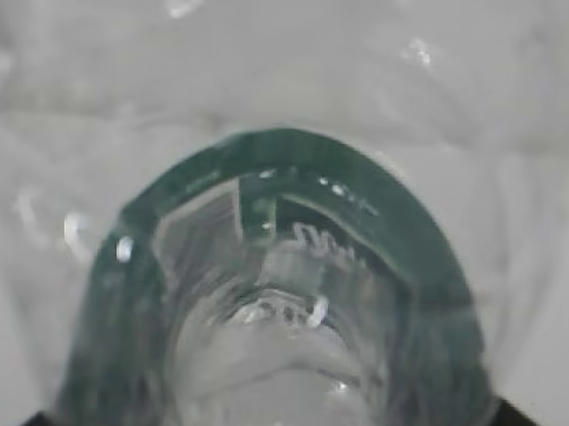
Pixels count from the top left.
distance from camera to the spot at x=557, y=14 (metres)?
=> The spot at x=557, y=14 sits about 0.388 m away.
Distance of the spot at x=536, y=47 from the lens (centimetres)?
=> The depth is 40.0 cm.
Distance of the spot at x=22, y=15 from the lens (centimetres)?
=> The camera is 38.6 cm from the spot at x=22, y=15.
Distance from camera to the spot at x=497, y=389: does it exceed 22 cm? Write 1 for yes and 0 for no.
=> 1
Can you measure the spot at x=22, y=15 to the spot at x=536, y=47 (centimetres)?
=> approx 30.1 cm
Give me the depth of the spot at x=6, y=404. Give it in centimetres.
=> Looks like 28.3 cm.
